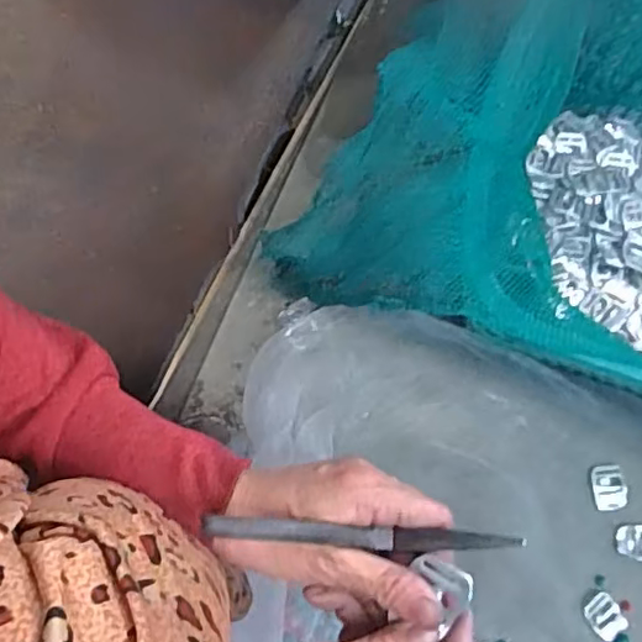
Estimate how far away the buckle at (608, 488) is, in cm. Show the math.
Opposite edges: (608, 464), (608, 512)
Actual size ≈ 4.2 cm
Apparent size = 512 − 464 = 48 px
Focal length ≈ 690 px
Depth = focal length × actual size ÷ apparent size = 690 × 4.2 ÷ 48 = 60.4 cm
